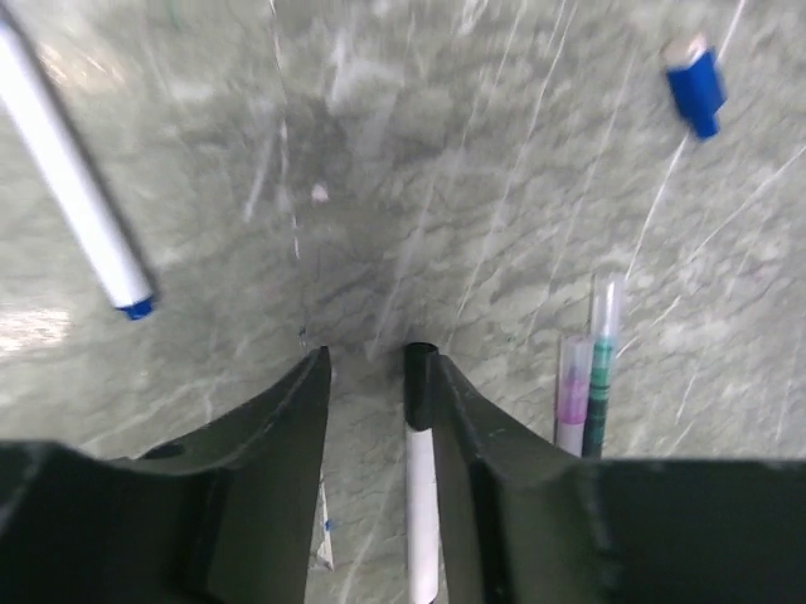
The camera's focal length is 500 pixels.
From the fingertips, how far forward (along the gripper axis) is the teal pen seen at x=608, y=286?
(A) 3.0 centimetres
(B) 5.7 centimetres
(B)
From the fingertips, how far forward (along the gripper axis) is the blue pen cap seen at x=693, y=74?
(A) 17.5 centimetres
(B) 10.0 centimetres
(B)
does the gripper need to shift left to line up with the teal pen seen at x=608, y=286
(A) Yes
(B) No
(B)
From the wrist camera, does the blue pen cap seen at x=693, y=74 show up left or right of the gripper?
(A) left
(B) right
(B)
